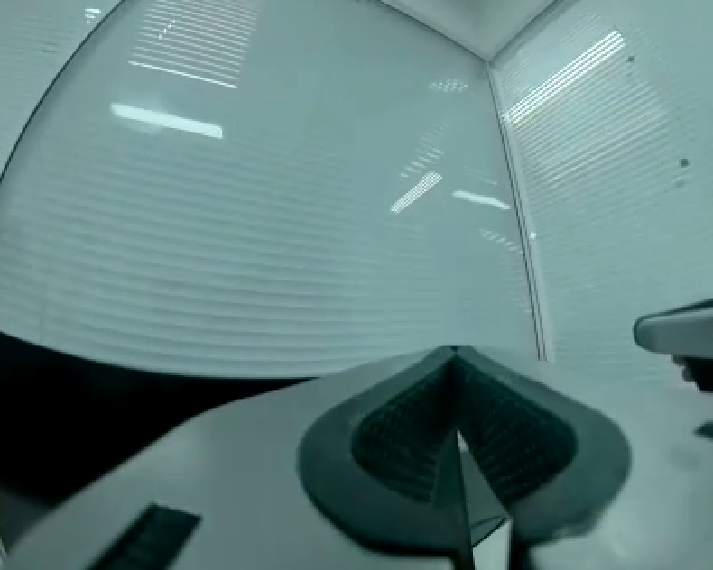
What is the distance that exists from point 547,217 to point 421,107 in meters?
0.484

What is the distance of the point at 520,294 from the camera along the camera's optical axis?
0.651 m

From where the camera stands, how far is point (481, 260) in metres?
0.624

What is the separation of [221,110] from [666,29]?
41.93 inches

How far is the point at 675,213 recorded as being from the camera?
0.291 m

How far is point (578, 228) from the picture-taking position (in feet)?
1.708

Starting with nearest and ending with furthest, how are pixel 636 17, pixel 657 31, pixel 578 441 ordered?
pixel 578 441 → pixel 657 31 → pixel 636 17

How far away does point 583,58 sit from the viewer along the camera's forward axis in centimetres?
40.9

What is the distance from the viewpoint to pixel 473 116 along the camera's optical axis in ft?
2.302

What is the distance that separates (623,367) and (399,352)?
50.2 cm

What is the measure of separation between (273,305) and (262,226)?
136mm

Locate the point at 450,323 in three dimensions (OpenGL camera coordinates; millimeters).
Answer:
(197, -90, -575)

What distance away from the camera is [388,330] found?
53.2 centimetres

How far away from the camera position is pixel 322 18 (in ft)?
1.876

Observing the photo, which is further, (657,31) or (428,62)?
(428,62)

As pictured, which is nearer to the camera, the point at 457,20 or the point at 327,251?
the point at 327,251

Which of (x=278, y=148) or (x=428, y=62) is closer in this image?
(x=278, y=148)

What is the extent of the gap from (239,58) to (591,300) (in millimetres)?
1008

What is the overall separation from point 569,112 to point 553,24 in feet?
1.295

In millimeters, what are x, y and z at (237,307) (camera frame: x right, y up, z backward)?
(-192, -40, -459)

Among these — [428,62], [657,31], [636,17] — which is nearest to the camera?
[657,31]

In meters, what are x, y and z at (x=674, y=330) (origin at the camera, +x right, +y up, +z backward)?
(0.192, -0.046, -0.102)

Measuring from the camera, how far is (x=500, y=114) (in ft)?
2.412
